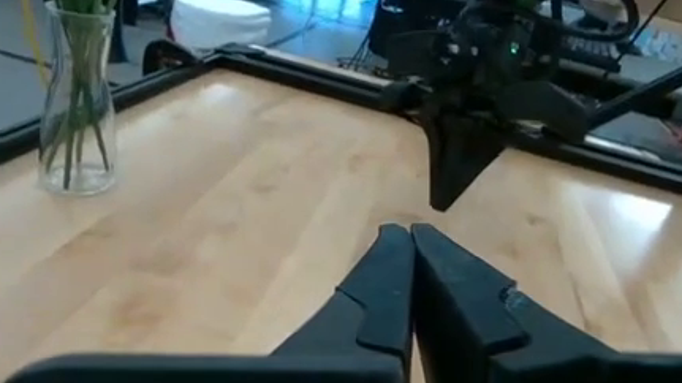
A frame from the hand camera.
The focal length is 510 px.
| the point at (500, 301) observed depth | 7 centimetres |
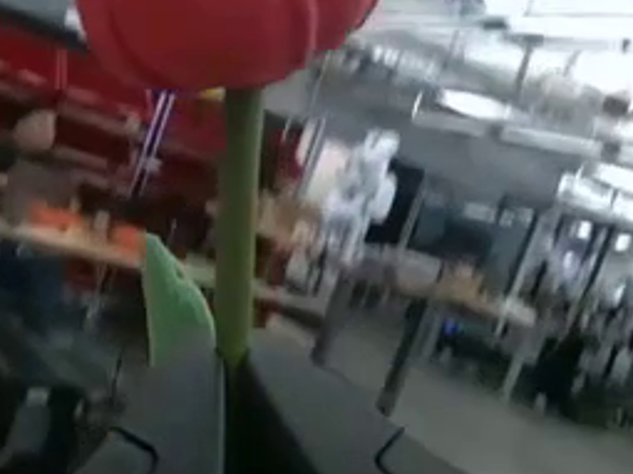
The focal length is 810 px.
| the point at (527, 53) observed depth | 518 centimetres |
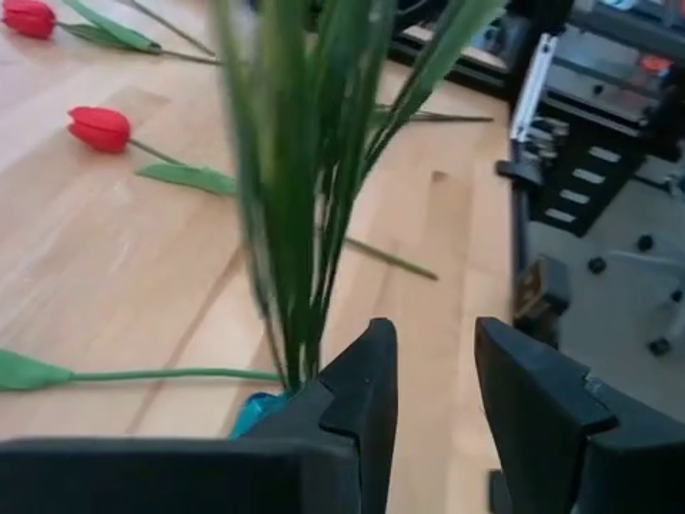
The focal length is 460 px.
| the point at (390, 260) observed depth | 40 centimetres |
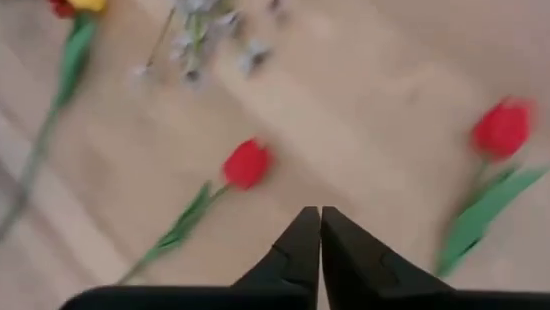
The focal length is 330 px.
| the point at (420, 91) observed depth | 27 centimetres |
